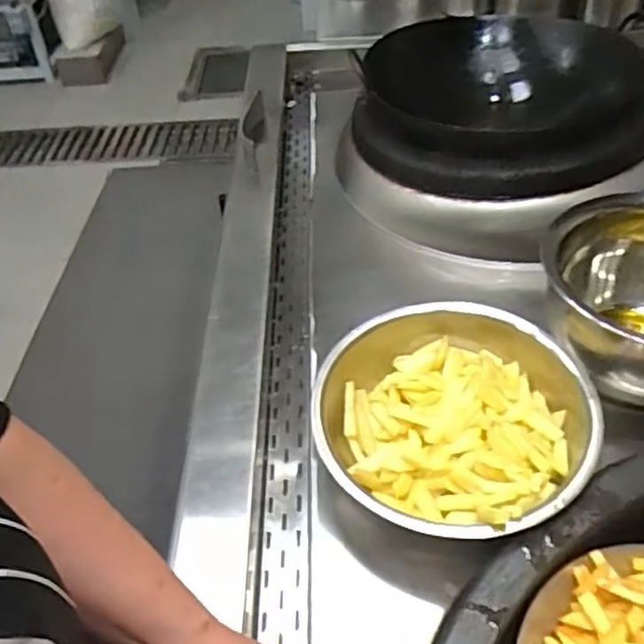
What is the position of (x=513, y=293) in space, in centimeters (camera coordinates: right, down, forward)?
(28.8, -4.3, 101.6)

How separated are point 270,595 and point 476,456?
240 mm

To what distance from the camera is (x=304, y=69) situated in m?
1.54

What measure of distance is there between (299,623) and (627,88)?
2.927 ft

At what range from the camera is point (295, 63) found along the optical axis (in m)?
1.56

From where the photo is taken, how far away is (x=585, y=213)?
815 mm

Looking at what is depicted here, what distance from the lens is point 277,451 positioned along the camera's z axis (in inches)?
29.79

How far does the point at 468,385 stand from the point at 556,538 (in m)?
0.19

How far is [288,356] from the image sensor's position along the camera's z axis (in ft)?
2.93

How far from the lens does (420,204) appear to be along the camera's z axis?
1000 mm

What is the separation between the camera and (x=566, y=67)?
1.13 metres

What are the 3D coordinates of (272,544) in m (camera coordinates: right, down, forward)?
(-0.049, 0.223, 0.679)

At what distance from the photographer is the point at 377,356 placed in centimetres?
81.2

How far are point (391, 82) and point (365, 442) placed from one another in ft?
2.62

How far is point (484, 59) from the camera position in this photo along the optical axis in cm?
122.1

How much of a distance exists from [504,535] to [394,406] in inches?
7.72

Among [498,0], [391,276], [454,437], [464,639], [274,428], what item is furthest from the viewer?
[498,0]

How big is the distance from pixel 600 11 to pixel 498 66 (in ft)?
1.18

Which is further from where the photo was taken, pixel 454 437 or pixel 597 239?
pixel 597 239

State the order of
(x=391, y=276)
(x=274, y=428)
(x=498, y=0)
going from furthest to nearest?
(x=498, y=0) → (x=391, y=276) → (x=274, y=428)

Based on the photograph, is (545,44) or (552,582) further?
(545,44)

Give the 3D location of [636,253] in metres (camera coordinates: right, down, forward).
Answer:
(0.383, -0.084, 0.822)

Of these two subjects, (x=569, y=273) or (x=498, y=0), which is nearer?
(x=569, y=273)
